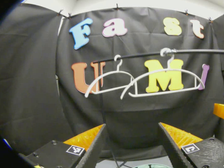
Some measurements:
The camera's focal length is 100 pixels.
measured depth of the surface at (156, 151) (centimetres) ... 85
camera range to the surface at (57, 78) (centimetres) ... 85
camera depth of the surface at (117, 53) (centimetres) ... 75
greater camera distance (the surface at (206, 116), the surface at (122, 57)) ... surface at (206, 116)
